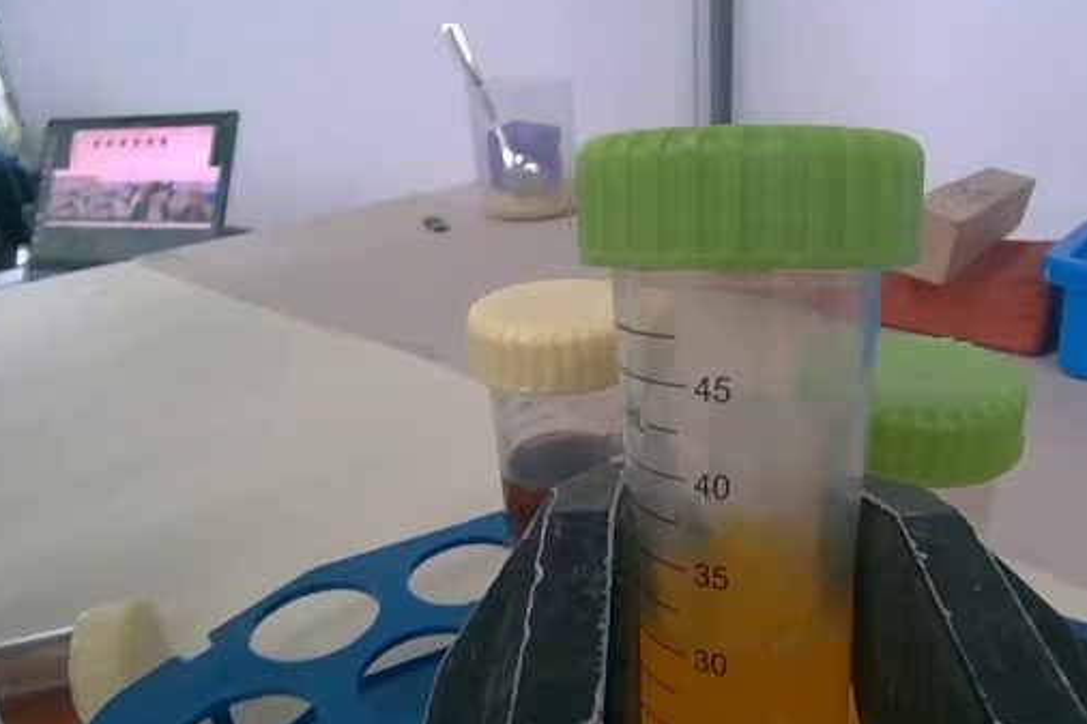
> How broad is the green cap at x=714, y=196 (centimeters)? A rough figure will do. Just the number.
1
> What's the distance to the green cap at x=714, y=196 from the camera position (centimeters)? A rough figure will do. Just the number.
7
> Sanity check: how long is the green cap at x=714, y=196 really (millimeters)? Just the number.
31
